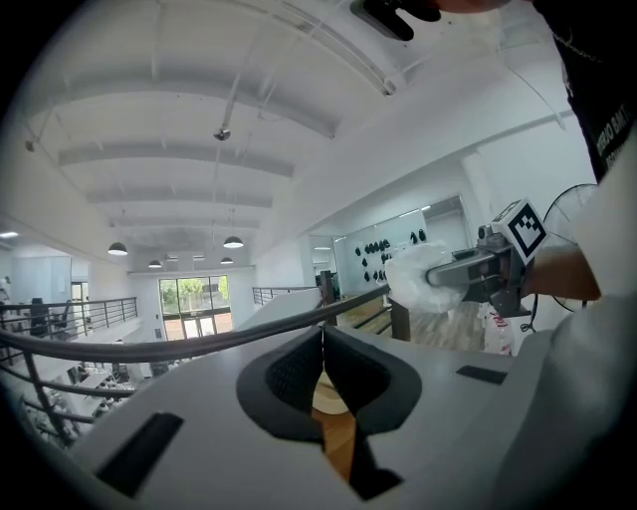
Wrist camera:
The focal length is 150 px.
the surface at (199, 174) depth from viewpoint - 2.56 m
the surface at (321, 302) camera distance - 2.52 m
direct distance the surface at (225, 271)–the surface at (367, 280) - 5.49 m
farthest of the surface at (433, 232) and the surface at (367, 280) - the surface at (433, 232)
